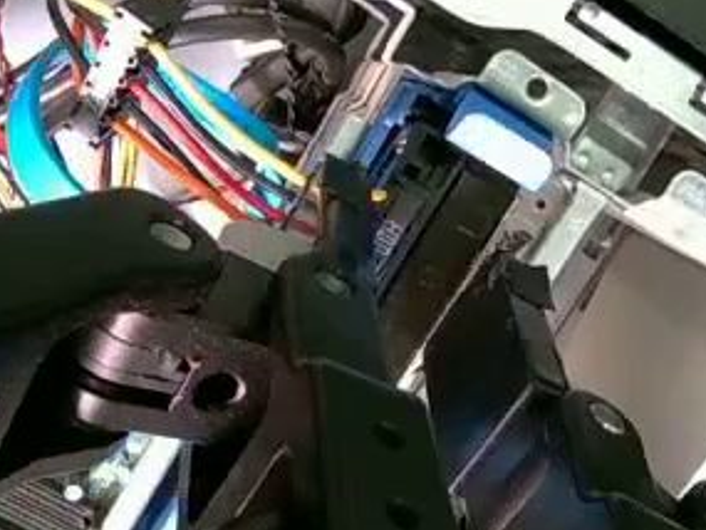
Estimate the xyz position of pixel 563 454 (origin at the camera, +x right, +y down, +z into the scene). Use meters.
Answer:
(0.025, 0.023, 0.115)

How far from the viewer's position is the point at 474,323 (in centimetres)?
14.8

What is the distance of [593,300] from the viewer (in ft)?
0.993

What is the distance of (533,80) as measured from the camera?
0.155m

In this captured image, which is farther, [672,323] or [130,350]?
[672,323]

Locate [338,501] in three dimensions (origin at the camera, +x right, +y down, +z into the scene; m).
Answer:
(-0.001, 0.019, 0.079)

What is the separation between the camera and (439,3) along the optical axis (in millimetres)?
142

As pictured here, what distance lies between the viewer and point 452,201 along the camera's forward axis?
16.3cm

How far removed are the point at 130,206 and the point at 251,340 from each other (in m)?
0.021

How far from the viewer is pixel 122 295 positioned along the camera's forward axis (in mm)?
100

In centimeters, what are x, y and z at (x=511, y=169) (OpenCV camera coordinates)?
(2.5, -1.5, 15.4)

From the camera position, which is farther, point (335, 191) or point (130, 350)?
point (335, 191)

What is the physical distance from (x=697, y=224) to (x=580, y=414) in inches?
2.20

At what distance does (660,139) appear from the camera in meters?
0.165

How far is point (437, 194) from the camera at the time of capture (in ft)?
0.532

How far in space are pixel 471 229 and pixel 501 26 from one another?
3.5 centimetres

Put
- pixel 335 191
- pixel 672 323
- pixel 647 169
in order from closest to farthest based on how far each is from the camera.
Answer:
pixel 335 191
pixel 647 169
pixel 672 323

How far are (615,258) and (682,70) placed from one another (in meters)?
0.161

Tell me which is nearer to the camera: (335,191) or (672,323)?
(335,191)

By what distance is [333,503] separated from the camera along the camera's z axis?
0.079 m

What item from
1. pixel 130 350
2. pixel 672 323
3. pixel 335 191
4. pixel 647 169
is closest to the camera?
pixel 130 350

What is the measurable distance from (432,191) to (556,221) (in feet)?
0.070
